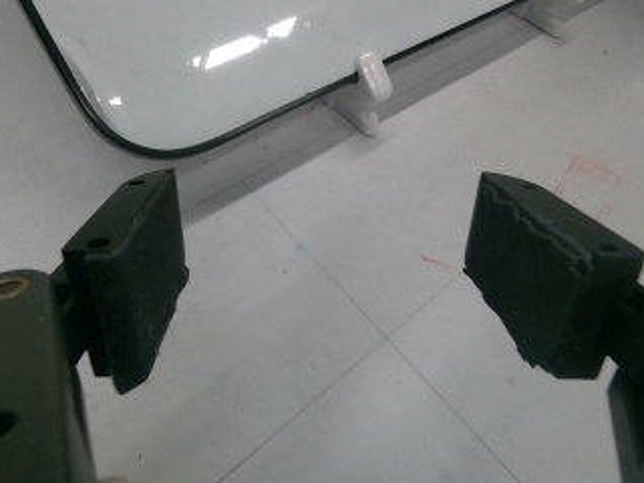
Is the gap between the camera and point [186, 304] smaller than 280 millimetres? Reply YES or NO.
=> YES
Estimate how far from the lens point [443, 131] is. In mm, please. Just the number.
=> 233
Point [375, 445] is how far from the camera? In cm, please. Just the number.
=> 14.5
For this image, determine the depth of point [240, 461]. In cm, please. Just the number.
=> 13.6
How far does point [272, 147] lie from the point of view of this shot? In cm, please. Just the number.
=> 21.0
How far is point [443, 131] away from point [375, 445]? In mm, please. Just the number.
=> 160
